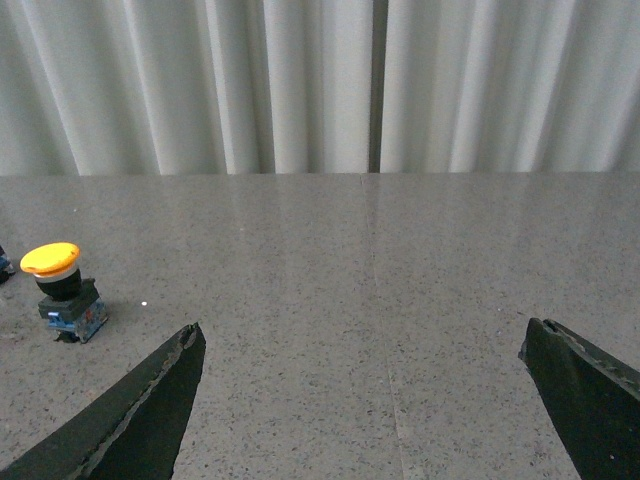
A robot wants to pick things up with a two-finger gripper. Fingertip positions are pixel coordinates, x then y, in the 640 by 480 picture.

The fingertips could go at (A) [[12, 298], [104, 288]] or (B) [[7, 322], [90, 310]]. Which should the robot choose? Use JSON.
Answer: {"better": "A", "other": "misses"}

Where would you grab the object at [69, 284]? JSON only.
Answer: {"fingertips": [[18, 302], [103, 273]]}

